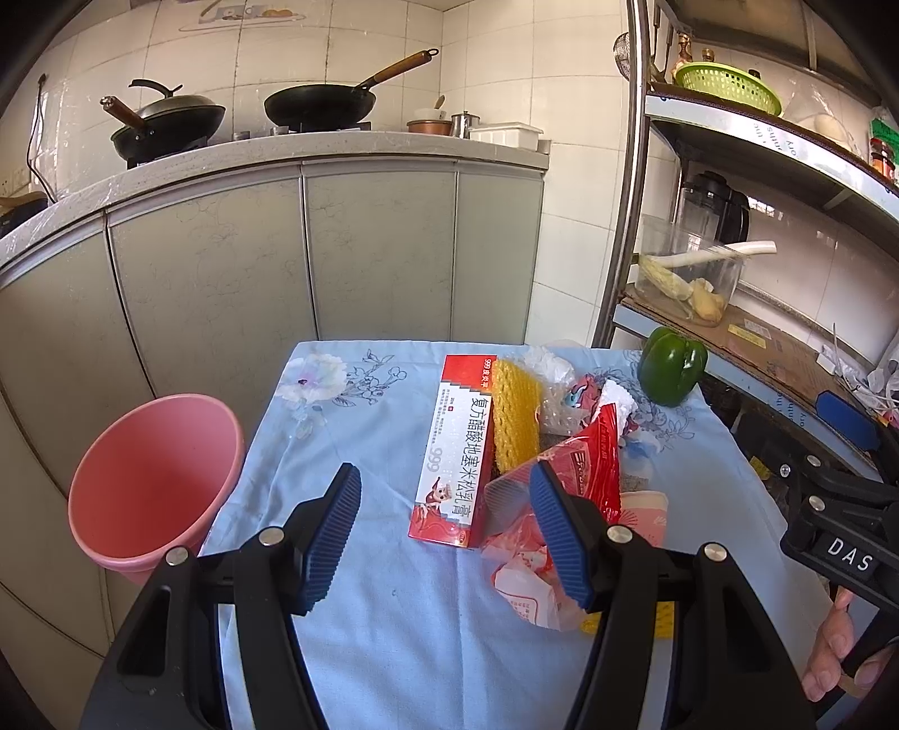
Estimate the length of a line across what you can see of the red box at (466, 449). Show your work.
Real size ~ 4.5 cm
Edge pixels: (427, 443), (493, 453)
Size in the image = sqrt((493 - 427)**2 + (453 - 443)**2) = 67 px
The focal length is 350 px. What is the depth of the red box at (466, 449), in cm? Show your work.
Depth = focal length * real size / size in the image = 350 * 4.5 / 67 = 23.5 cm
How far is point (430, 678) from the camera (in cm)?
13.8
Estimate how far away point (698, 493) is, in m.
0.246
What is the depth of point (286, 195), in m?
0.537
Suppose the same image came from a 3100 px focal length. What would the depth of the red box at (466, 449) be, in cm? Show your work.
Depth = focal length * real size / size in the image = 3100 * 4.5 / 67 = 208.2 cm
